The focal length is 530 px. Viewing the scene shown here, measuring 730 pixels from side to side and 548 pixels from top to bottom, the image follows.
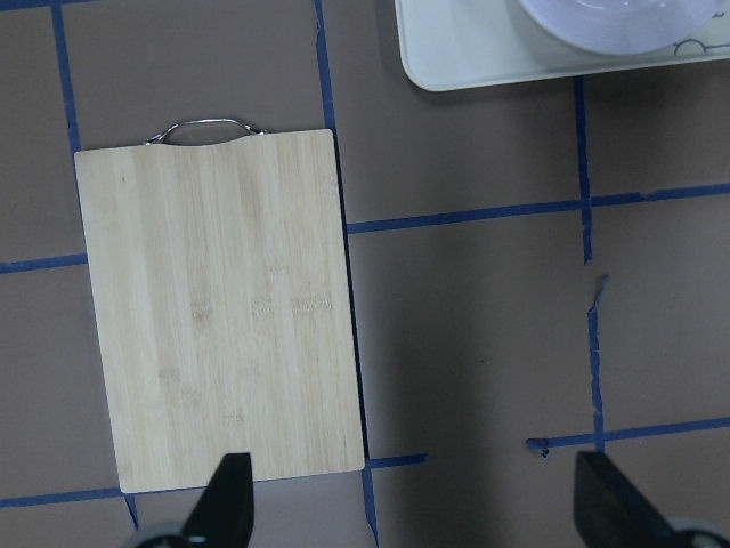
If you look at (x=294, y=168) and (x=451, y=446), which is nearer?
(x=294, y=168)

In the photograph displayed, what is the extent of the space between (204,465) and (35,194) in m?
0.306

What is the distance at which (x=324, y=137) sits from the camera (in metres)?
0.497

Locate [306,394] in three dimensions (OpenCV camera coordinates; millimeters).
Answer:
(-60, 115, 517)

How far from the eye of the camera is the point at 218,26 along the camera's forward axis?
49.2cm

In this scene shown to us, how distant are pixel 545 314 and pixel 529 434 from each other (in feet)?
0.405

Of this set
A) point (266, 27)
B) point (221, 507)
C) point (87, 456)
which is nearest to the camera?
point (221, 507)

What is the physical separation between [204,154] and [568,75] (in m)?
0.350

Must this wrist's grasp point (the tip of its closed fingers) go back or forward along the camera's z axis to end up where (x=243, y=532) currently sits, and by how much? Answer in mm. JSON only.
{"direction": "back", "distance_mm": 24}

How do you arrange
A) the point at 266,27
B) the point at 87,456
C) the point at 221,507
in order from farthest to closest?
the point at 87,456, the point at 266,27, the point at 221,507

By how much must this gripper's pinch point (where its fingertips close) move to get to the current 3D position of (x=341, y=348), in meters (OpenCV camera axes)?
(-0.038, 0.013, 0.354)

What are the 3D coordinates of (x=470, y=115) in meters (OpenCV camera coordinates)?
(0.098, -0.153, 0.504)

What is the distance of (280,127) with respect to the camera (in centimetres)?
50.2

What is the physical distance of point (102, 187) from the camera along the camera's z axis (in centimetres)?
49.6

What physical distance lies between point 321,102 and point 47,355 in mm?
362

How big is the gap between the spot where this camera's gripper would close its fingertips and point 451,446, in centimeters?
39.8

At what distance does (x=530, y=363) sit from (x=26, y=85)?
55.0 centimetres

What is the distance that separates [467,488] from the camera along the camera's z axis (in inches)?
21.22

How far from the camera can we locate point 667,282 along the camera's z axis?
51.9 cm

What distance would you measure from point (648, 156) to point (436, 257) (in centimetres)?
22.5

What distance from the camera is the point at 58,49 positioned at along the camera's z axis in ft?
1.606

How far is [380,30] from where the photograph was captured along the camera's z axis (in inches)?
19.51

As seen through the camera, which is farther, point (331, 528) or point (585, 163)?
point (331, 528)

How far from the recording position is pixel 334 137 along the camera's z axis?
504mm

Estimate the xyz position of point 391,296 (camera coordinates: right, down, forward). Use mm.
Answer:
(23, 20, 519)

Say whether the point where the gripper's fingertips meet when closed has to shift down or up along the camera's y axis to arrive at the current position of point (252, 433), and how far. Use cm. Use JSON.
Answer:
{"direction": "down", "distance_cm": 9.6}

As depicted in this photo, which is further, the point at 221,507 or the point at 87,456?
the point at 87,456
